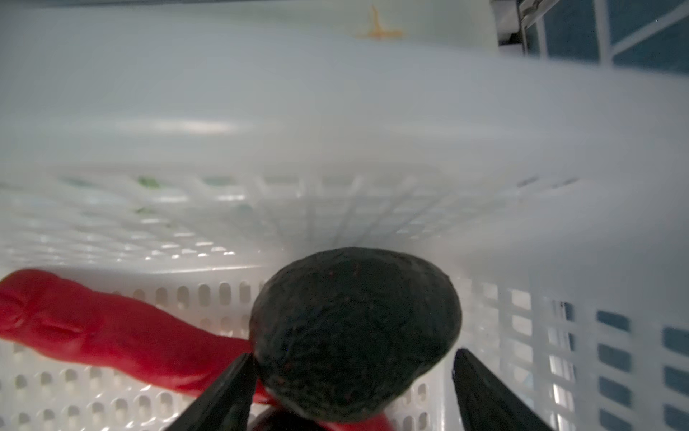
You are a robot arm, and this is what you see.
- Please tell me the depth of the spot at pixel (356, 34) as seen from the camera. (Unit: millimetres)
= 143
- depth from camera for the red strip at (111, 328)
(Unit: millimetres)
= 101
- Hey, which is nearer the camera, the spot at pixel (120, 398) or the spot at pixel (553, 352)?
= spot at pixel (553, 352)
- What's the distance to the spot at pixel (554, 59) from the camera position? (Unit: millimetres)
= 195
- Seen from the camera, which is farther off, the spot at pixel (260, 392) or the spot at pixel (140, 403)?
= spot at pixel (140, 403)
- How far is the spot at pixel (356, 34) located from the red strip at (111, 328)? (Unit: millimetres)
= 183
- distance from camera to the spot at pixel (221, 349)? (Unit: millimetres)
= 109
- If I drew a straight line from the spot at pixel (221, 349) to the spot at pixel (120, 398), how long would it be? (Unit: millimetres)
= 61
